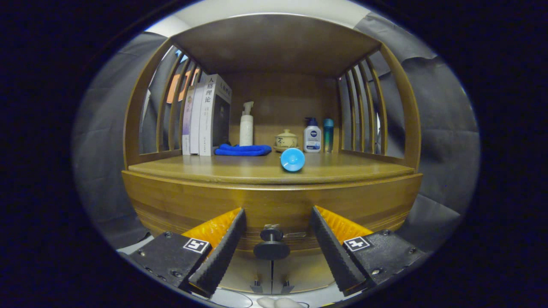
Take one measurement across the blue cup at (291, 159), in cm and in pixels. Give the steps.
True size ≈ 3.1 cm
Edge pixels: (280, 159), (305, 159)
Size in the image = 305 − 280 = 25 px
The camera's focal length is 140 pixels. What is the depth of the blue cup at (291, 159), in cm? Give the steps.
Distance from the camera = focal length × true size / size in the image = 140 × 3.1 / 25 = 17.4 cm
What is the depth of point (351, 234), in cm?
8.1
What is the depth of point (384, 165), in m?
0.20
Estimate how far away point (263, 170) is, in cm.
17.9
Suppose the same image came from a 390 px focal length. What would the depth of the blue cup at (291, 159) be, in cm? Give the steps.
Distance from the camera = focal length × true size / size in the image = 390 × 3.1 / 25 = 48.4 cm
